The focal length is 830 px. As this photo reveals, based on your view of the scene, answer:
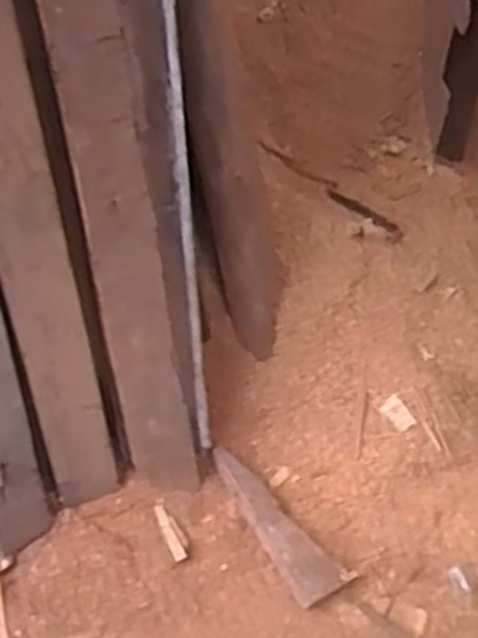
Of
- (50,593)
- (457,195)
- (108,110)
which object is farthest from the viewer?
(457,195)

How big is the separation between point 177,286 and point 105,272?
0.600 feet

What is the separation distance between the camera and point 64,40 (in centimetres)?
105.5

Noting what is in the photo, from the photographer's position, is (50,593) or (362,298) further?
(362,298)

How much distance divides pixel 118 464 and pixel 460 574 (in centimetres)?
63.6

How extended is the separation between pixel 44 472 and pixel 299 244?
64.4 cm

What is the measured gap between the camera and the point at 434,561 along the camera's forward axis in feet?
4.917

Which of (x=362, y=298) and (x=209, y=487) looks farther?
(x=362, y=298)

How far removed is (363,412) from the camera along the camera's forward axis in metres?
1.581

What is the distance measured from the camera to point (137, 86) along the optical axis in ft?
3.660

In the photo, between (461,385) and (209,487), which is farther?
(461,385)

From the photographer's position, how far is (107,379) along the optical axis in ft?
4.352

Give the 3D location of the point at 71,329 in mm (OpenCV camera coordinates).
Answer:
(-254, 16, 1235)

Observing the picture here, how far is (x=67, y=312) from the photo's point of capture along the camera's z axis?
121.3 centimetres

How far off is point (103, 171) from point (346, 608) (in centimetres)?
83.3

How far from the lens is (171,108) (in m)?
1.203

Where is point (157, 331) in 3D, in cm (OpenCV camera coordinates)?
(-12.5, 1.9, 124.6)

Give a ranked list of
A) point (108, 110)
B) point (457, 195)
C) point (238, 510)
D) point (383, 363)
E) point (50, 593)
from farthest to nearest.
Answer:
point (457, 195) > point (383, 363) > point (238, 510) > point (50, 593) > point (108, 110)

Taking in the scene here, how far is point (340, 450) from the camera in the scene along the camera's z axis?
1.558 m

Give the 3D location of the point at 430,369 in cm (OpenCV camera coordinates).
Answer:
(36.0, 9.8, 161.0)

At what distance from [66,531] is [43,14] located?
808 millimetres

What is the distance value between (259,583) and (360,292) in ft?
1.906

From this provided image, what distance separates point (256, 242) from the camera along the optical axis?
4.802 feet
